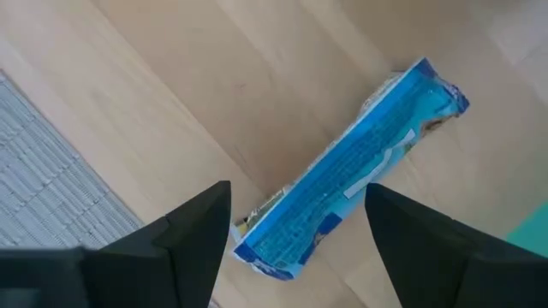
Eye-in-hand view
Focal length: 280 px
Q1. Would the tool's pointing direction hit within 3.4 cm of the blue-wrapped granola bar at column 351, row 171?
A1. yep

